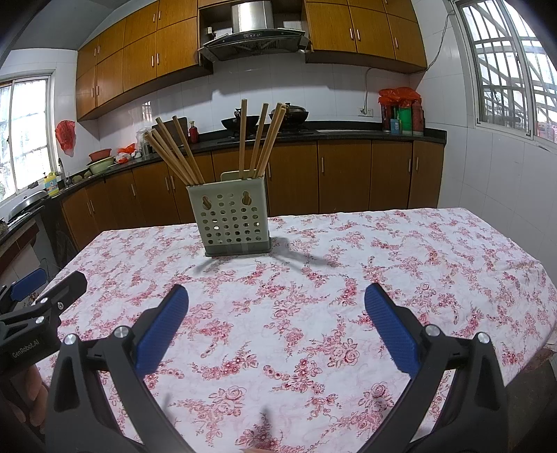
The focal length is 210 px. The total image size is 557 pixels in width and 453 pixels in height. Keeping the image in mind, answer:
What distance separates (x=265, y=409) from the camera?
15.1 centimetres

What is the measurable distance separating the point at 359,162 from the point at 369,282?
1.385 m

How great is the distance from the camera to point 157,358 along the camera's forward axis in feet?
0.222

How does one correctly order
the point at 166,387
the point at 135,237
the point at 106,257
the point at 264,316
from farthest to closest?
the point at 135,237
the point at 106,257
the point at 264,316
the point at 166,387

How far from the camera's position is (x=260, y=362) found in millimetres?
203

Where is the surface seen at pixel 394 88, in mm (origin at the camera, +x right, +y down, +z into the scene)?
(1234, -1450, 1634)

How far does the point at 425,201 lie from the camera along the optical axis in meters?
1.590

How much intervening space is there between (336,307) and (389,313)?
200 mm

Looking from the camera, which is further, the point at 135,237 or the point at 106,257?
the point at 135,237

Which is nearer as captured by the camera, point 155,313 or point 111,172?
point 155,313

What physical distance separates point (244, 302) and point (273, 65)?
6.928ft

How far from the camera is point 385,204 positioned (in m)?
1.615

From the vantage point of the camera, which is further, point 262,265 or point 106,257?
point 106,257

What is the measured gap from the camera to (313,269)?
0.348m

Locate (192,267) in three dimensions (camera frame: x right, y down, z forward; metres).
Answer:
(-0.157, 0.075, 0.373)

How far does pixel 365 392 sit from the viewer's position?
154mm

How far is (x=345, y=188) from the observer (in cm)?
156.8

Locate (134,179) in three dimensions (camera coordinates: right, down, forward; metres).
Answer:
(-1.226, -0.409, 1.519)

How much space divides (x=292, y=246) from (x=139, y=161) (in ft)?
5.868

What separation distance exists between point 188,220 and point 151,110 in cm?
134.5

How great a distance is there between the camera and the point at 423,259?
0.327 metres

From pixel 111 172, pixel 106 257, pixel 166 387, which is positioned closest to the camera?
pixel 166 387

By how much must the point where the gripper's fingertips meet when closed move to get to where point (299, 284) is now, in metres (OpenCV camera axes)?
(0.034, 0.051, 0.187)

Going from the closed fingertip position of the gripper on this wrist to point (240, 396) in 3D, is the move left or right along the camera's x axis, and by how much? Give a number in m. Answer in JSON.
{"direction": "left", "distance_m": 0.038}

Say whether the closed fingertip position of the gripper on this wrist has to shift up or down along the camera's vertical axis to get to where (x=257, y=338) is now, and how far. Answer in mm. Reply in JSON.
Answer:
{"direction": "down", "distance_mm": 98}

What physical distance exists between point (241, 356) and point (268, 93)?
2.084 metres

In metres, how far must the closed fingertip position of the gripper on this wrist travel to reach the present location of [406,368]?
0.089
